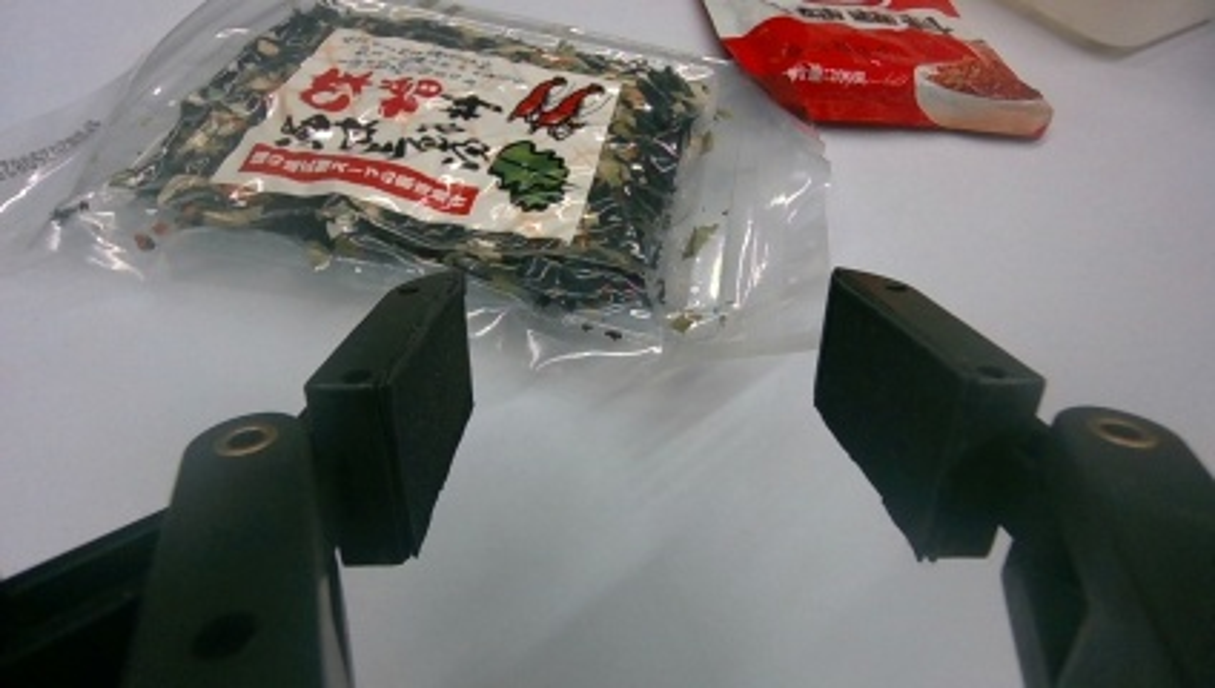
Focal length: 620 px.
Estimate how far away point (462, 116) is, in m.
0.224
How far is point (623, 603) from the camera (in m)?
0.147
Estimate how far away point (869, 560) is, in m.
0.159
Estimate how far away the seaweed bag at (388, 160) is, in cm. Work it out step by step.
Real size ≈ 25.1 cm
Endpoints: (122, 103), (822, 254)
Size in pixels = √((822 − 122)² + (254 − 103)²) = 716 px
Distance from the camera = focal length × real size / size in pixels = 620 × 25.1 / 716 = 21.7 cm
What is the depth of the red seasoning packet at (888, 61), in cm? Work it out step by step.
Real size ≈ 12.8 cm
Endpoints: (728, 50), (1008, 70)
Size in pixels = √((1008 − 728)² + (70 − 50)²) = 281 px
Distance from the camera = focal length × real size / size in pixels = 620 × 12.8 / 281 = 28.2 cm
